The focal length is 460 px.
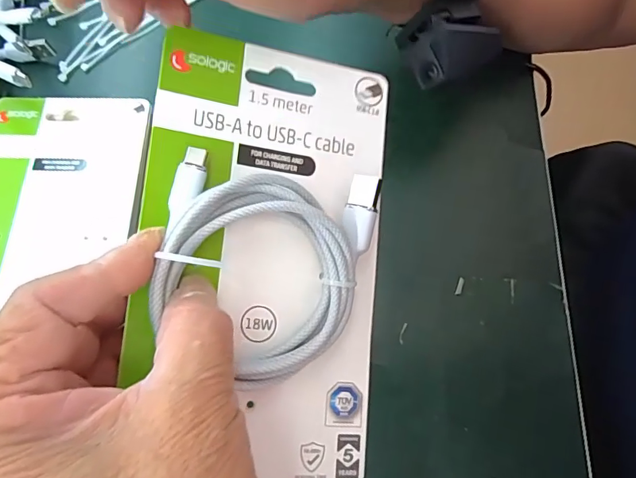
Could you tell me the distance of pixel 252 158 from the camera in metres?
0.192

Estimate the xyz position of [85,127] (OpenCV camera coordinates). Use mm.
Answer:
(-145, -69, 281)

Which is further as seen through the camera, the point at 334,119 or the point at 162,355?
the point at 334,119

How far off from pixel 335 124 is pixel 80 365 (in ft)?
0.459

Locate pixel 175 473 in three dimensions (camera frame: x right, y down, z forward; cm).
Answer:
(-3.6, 5.9, 11.4)

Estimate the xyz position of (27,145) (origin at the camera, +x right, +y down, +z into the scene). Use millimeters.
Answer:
(-178, -57, 274)

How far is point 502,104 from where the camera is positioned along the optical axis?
12.02 inches

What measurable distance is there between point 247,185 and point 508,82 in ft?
0.728

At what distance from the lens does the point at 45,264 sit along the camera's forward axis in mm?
247

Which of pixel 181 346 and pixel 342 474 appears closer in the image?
pixel 181 346

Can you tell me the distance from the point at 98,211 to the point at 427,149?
21.7cm

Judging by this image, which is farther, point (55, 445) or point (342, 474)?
point (342, 474)

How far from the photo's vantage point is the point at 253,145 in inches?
7.57

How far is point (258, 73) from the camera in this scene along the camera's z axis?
196mm

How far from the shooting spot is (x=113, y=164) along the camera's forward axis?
0.904ft

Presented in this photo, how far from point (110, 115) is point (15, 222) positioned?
0.084 metres

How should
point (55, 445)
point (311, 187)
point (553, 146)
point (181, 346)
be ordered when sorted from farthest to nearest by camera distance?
point (553, 146)
point (311, 187)
point (181, 346)
point (55, 445)

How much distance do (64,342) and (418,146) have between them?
25.5 cm

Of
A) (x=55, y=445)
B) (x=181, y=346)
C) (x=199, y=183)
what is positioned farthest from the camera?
(x=199, y=183)

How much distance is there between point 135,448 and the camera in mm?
118

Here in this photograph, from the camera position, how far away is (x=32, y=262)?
24.8 cm

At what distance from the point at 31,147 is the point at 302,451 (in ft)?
0.779

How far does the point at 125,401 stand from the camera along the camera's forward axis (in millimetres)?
128
